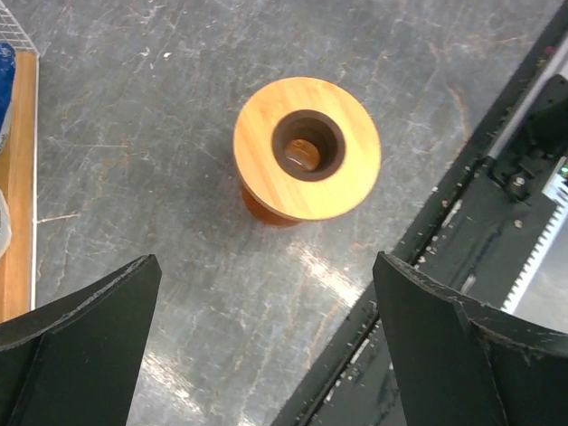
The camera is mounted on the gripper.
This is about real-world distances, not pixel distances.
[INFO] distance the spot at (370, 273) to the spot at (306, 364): 124 mm
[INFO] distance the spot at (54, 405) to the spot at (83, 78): 443 mm
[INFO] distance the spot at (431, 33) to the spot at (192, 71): 331 mm
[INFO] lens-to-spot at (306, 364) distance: 415 mm
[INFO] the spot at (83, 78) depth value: 431 mm
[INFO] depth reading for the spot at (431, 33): 540 mm
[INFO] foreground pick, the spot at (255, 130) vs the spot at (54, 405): the spot at (54, 405)
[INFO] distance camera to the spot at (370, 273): 450 mm
